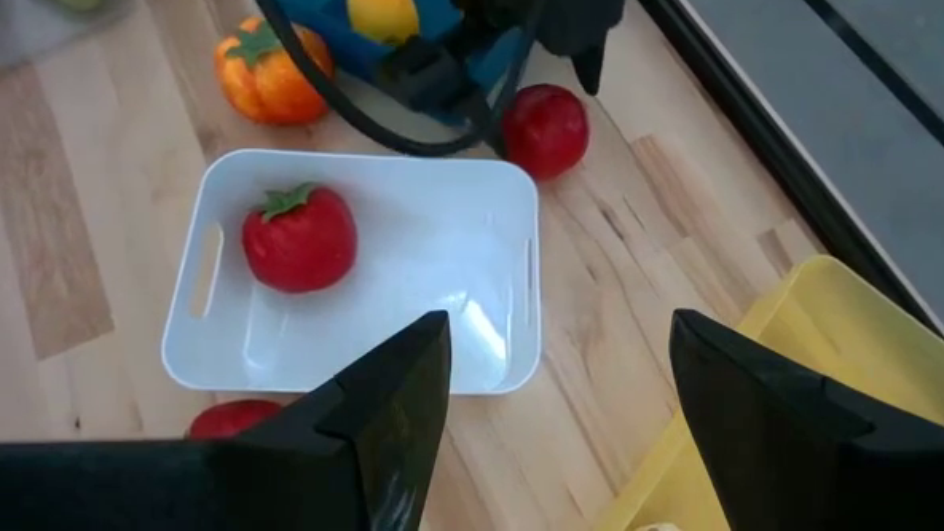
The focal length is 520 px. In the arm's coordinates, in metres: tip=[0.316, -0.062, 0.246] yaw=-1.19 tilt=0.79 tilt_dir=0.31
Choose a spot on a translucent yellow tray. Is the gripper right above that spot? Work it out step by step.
Translucent yellow tray: at (823, 318)
Where the gripper would land: (497, 434)
Gap right in the image ≈ 0.240 m
Gap up in the image ≈ 0.082 m
Image right, in the arm's axes = (cos(yaw), sin(yaw)) = (cos(-1.19), sin(-1.19)) = (0.372, -0.928)
Image up, in the arm's axes = (-sin(yaw), cos(yaw)) = (0.928, 0.372)
Move = gap right × image right + gap up × image up = 0.240 × (0.372, -0.928) + 0.082 × (0.928, 0.372) = (0.165, -0.192) m
Goal = tip + move = (0.316, -0.062) + (0.165, -0.192) = (0.481, -0.254) m
Length of the move = √(0.165² + (-0.192)²) = 0.253 m
Lined up (within 0.02 m)? 0.253 ≥ 0.02, so no
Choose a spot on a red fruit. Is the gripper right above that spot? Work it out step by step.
Red fruit: at (300, 236)
Where the gripper would land: (497, 434)
Gap right in the image ≈ -0.122 m
Gap up in the image ≈ 0.104 m
Image right, in the arm's axes = (cos(yaw), sin(yaw)) = (cos(-1.19), sin(-1.19)) = (0.372, -0.928)
Image up, in the arm's axes = (-sin(yaw), cos(yaw)) = (0.928, 0.372)
Move = gap right × image right + gap up × image up = -0.122 × (0.372, -0.928) + 0.104 × (0.928, 0.372) = (0.051, 0.152) m
Goal = tip + move = (0.316, -0.062) + (0.051, 0.152) = (0.367, 0.090) m
Length of the move = √(0.051² + 0.152²) = 0.160 m
Lined up (within 0.02 m)? 0.160 ≥ 0.02, so no
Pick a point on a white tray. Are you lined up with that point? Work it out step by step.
White tray: at (445, 211)
Where the gripper would land: (497, 434)
Gap right in the image ≈ -0.040 m
Gap up in the image ≈ 0.144 m
Image right, in the arm's axes = (cos(yaw), sin(yaw)) = (cos(-1.19), sin(-1.19)) = (0.372, -0.928)
Image up, in the arm's axes = (-sin(yaw), cos(yaw)) = (0.928, 0.372)
Move = gap right × image right + gap up × image up = -0.040 × (0.372, -0.928) + 0.144 × (0.928, 0.372) = (0.119, 0.091) m
Goal = tip + move = (0.316, -0.062) + (0.119, 0.091) = (0.435, 0.029) m
Length of the move = √(0.119² + 0.091²) = 0.150 m
Lined up (within 0.02 m)? 0.150 ≥ 0.02, so no
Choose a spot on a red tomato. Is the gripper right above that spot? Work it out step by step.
Red tomato: at (228, 418)
Where the gripper would land: (497, 434)
Gap right in the image ≈ -0.148 m
Gap up in the image ≈ 0.002 m
Image right, in the arm's axes = (cos(yaw), sin(yaw)) = (cos(-1.19), sin(-1.19)) = (0.372, -0.928)
Image up, in the arm's axes = (-sin(yaw), cos(yaw)) = (0.928, 0.372)
Move = gap right × image right + gap up × image up = -0.148 × (0.372, -0.928) + 0.002 × (0.928, 0.372) = (-0.053, 0.138) m
Goal = tip + move = (0.316, -0.062) + (-0.053, 0.138) = (0.263, 0.076) m
Length of the move = √((-0.053)² + 0.138²) = 0.148 m
Lined up (within 0.02 m)? 0.148 ≥ 0.02, so no
